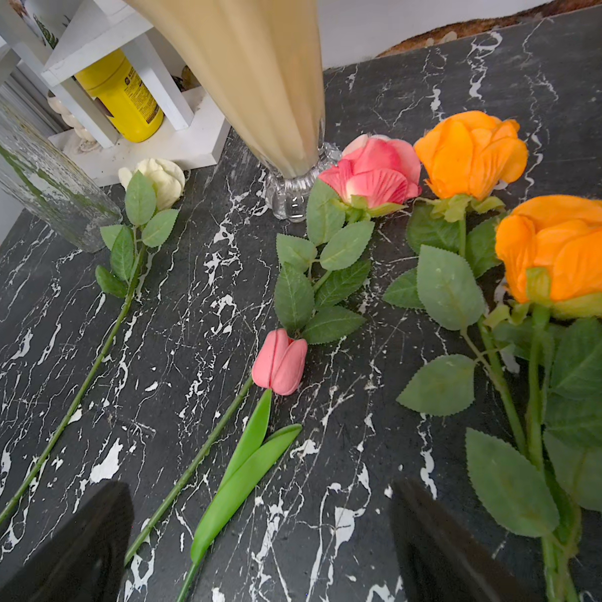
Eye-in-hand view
Slicing the image top to bottom at a point between the pink rose at [372, 170] and the cream rose at [158, 180], would the pink rose at [372, 170] be in the right or left half? Right.
If a flash went off at the camera, which object would its light reach first, the pink rose at [372, 170] or the cream rose at [158, 180]? The pink rose.
If the two objects were actually the same size, which would look smaller in the image, the pink rose at [372, 170] or the cream rose at [158, 180]? The cream rose.
Suppose the pink rose at [372, 170] and the cream rose at [158, 180] swapped positions. From the camera's view, which side of the cream rose at [158, 180] would the pink rose at [372, 170] sit on, right or left? Left.
